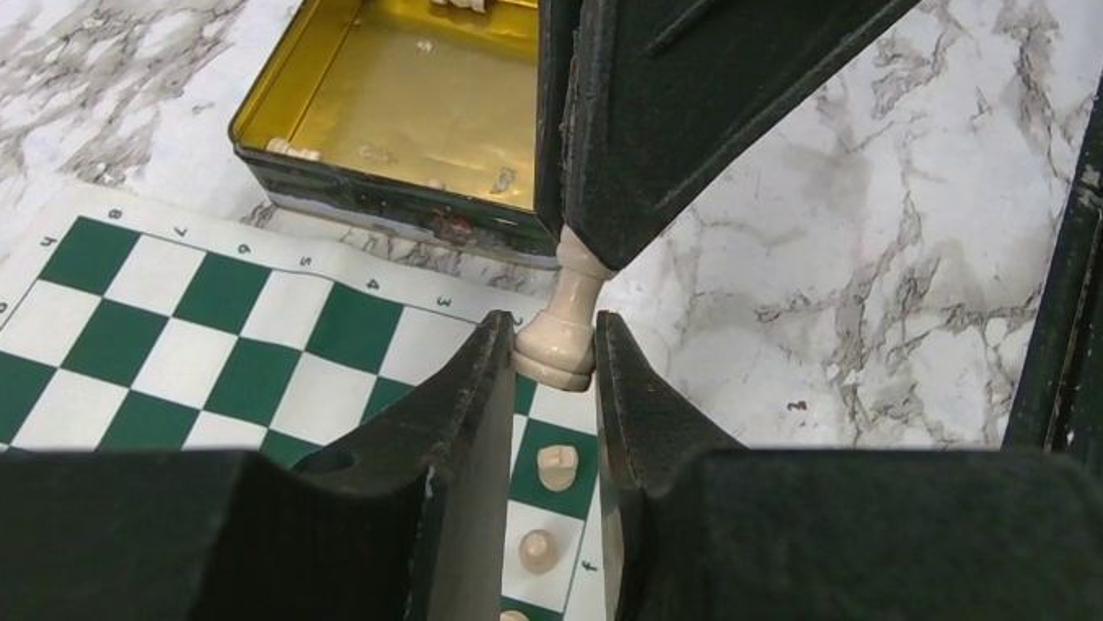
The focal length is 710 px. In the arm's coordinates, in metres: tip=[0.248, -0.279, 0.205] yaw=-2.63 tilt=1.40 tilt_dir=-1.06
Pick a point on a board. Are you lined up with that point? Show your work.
Board: at (173, 328)
Going straight down, the gripper lands at: (560, 493)
Gap right in the image ~ -0.188 m
Gap up in the image ~ 0.076 m
Image right, in the arm's axes = (cos(yaw), sin(yaw)) = (cos(-2.63), sin(-2.63)) = (-0.872, -0.490)
Image up, in the arm's axes = (-sin(yaw), cos(yaw)) = (0.490, -0.872)
Move = gap right * image right + gap up * image up = -0.188 * (-0.872, -0.490) + 0.076 * (0.490, -0.872) = (0.201, 0.026) m
New position = tip + move = (0.248, -0.279) + (0.201, 0.026) = (0.449, -0.253) m
Distance to move = sqrt(0.201**2 + 0.026**2) = 0.203 m
Lined up (within 0.02 m)? 0.203 >= 0.02, so no
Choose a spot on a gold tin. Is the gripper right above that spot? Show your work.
Gold tin: at (393, 90)
Going straight down, the gripper lands at: (560, 493)
Gap right in the image ~ -0.100 m
Gap up in the image ~ 0.221 m
Image right, in the arm's axes = (cos(yaw), sin(yaw)) = (cos(-2.63), sin(-2.63)) = (-0.872, -0.490)
Image up, in the arm's axes = (-sin(yaw), cos(yaw)) = (0.490, -0.872)
Move = gap right * image right + gap up * image up = -0.100 * (-0.872, -0.490) + 0.221 * (0.490, -0.872) = (0.195, -0.144) m
New position = tip + move = (0.248, -0.279) + (0.195, -0.144) = (0.443, -0.423) m
Distance to move = sqrt(0.195**2 + (-0.144)**2) = 0.242 m
Lined up (within 0.02 m)? 0.242 >= 0.02, so no
